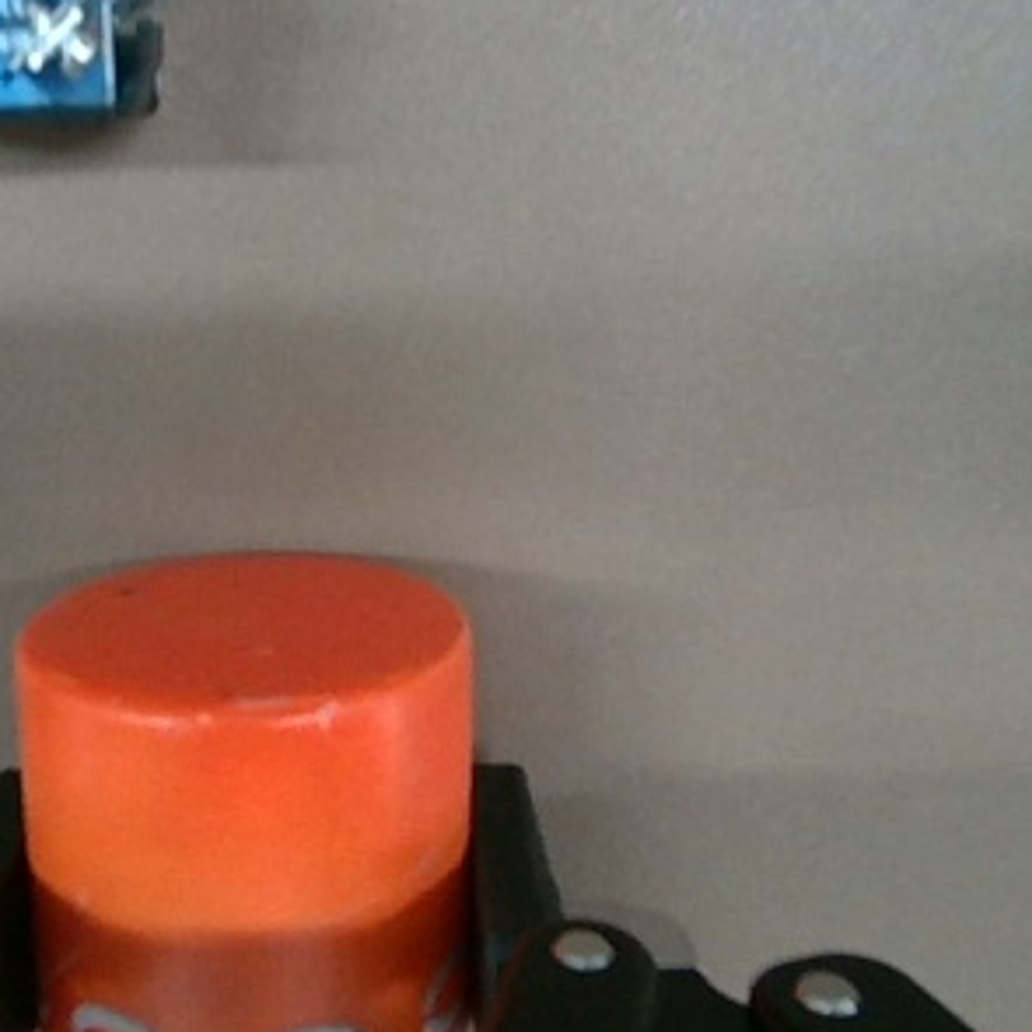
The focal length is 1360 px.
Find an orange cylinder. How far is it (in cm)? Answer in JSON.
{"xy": [246, 725], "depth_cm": 11.9}
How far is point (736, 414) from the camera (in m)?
0.156
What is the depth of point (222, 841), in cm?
12.0
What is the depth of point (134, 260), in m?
0.155
